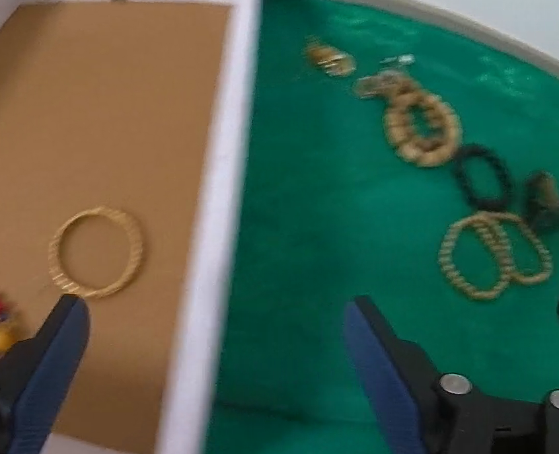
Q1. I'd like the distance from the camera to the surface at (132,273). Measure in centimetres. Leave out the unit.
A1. 26.4

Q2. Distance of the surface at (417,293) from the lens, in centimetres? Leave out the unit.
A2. 29.9

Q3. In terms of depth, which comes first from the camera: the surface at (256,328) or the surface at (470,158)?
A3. surface at (256,328)

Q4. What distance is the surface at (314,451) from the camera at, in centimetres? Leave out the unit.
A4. 23.8

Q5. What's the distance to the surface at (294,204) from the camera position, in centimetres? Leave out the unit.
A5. 31.4

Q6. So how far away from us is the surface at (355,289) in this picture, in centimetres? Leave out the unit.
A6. 29.2

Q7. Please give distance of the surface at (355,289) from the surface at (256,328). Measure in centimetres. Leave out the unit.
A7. 7.7

